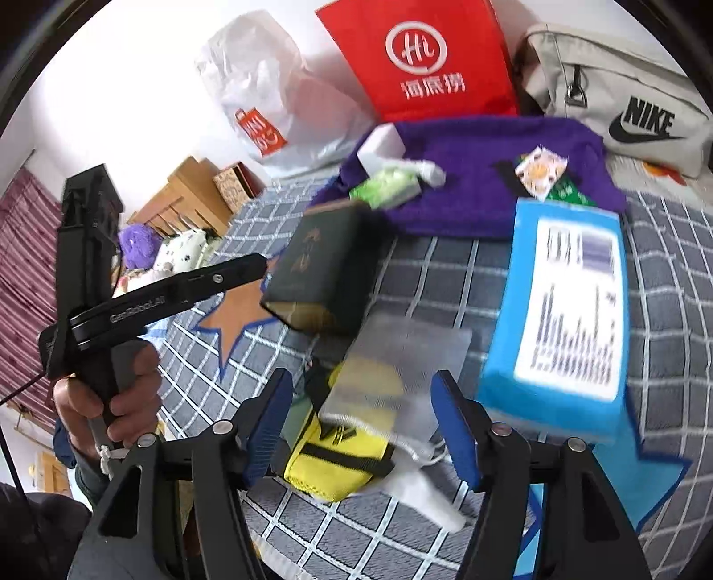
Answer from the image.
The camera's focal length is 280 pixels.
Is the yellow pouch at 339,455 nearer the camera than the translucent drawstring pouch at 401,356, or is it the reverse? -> yellow pouch
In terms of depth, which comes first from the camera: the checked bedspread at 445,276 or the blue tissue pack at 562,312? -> blue tissue pack
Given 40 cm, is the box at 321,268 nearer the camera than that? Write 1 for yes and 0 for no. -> 1
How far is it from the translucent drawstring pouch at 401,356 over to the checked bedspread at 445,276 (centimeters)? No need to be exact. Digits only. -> 8
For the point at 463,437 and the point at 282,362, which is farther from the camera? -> point at 282,362
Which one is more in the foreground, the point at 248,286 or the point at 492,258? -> point at 492,258
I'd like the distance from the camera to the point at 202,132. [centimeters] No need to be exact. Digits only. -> 65
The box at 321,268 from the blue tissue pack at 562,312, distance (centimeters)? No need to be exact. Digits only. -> 18
